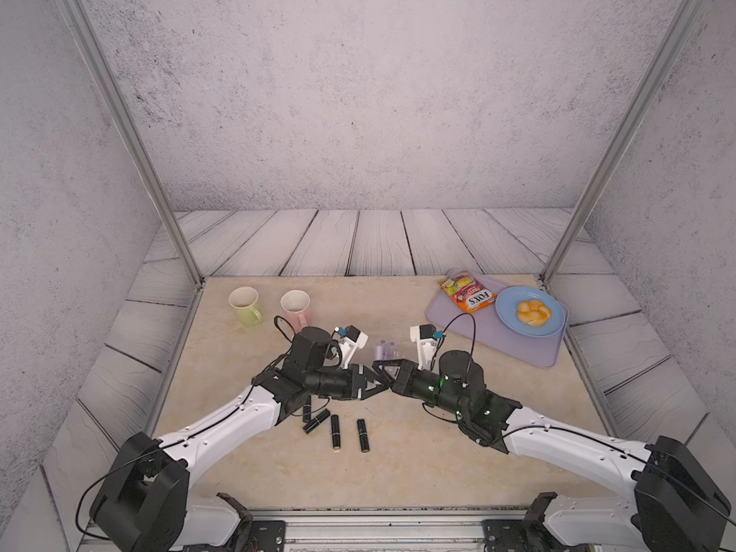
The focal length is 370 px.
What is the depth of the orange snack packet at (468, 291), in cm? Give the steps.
Endpoints: (453, 274), (484, 308)
True size ≈ 14.4 cm
Apparent size = √((484 - 453)² + (308 - 274)²) = 46 px
Distance from the camera = focal length × true size / apparent size = 370 × 14.4 / 46 = 115.8 cm
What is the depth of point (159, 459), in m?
0.450
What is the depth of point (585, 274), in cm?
108.7
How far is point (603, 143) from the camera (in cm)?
93.1
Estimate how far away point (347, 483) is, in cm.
82.7
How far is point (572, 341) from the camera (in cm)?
112.1
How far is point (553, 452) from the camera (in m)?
0.521
